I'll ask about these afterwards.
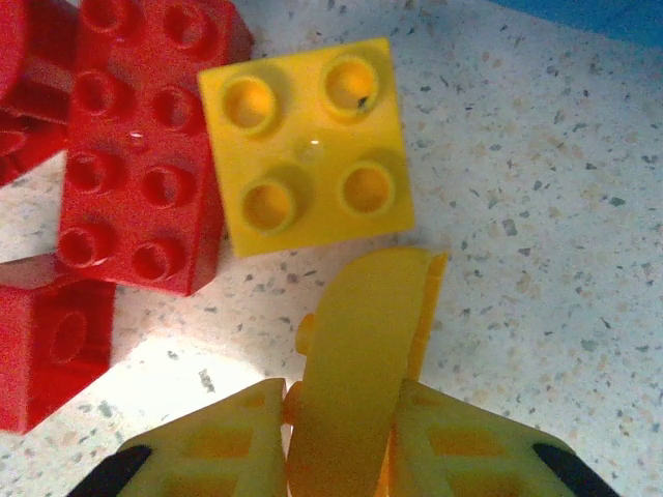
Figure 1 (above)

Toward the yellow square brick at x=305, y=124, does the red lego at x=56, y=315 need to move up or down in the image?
up
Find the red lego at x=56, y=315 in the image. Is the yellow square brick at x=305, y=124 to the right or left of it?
right
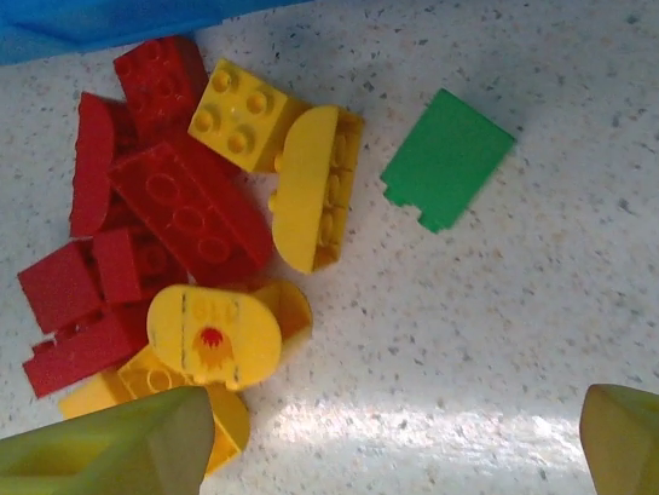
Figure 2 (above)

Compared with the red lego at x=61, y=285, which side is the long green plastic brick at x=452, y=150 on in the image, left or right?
right
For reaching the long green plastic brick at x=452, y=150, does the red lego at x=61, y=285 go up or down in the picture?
up
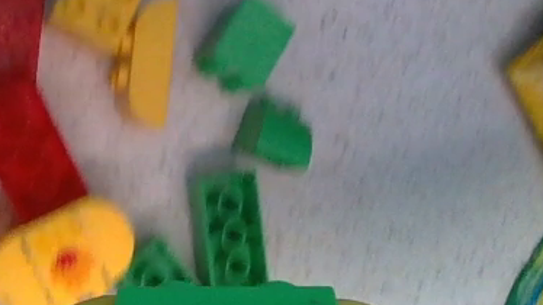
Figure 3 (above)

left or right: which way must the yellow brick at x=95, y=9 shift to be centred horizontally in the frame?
right
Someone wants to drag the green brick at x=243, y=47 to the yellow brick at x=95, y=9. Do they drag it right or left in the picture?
left
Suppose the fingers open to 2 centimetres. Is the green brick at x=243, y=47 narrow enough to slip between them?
No
